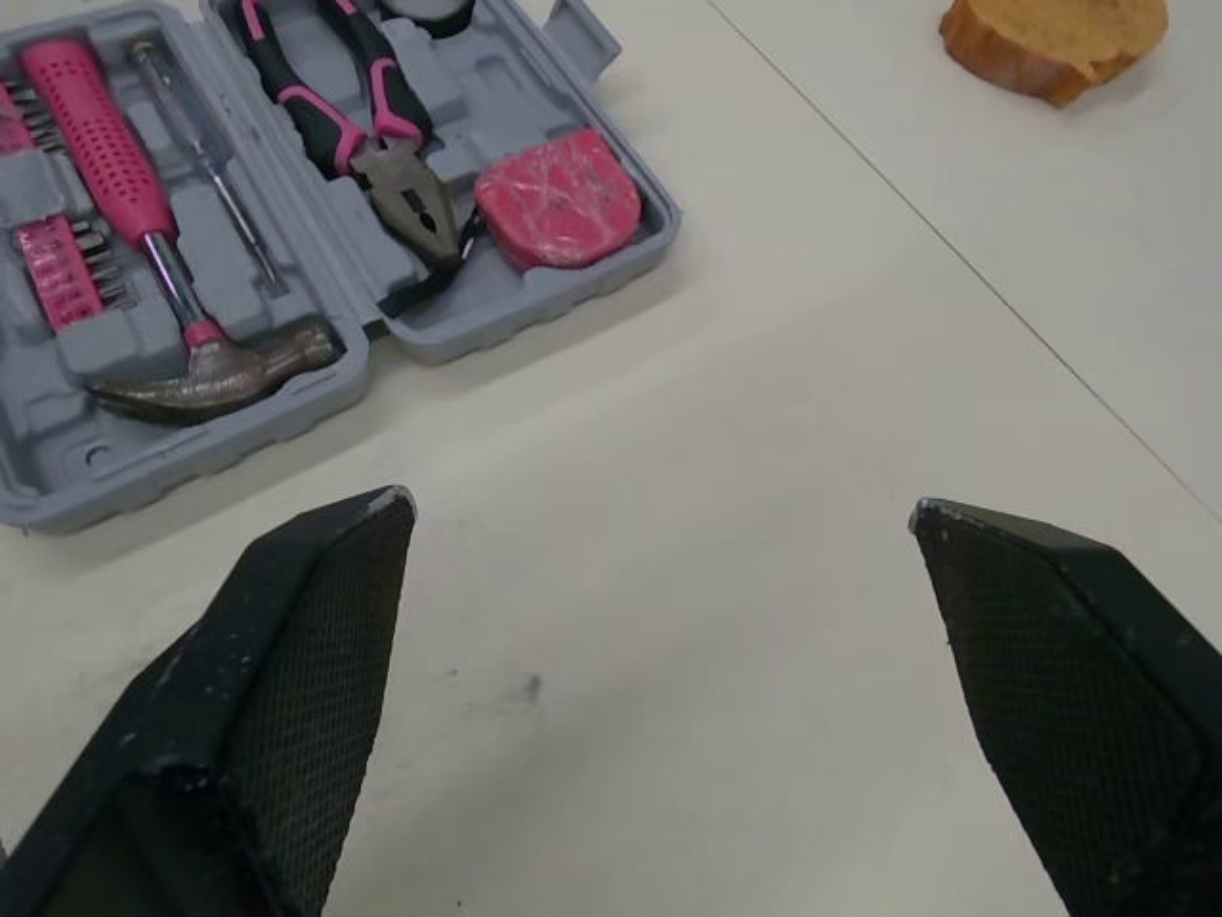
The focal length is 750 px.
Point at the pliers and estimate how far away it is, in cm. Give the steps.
Position in the image: (409, 195)
Edge pixels: (312, 157), (412, 91)
Span in pixels = sqrt((412 - 312)^2 + (157 - 91)^2) = 120 px
Real span ≈ 4.9 cm
Distance = focal length * real span / span in pixels = 750 * 4.9 / 120 = 30.6 cm
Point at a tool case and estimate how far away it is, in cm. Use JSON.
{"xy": [506, 85], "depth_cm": 31.5}
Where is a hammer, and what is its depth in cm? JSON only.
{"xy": [231, 377], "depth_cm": 24.1}
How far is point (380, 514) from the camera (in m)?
0.089
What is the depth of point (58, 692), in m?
0.211
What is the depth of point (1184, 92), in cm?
39.6
